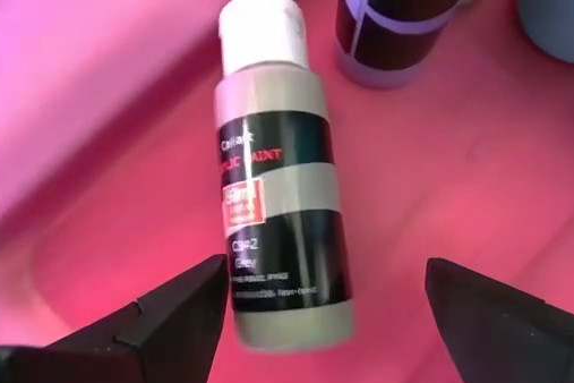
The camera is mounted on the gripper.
Q1. How much should the end effector move right or left, up or down, and forward or back to get to the grey paint bottle at x=281, y=198?
A) 1.4 cm to the left, 2.5 cm down, 0.7 cm back B) 1.4 cm to the left, 2.5 cm up, 0.7 cm back
A1. B

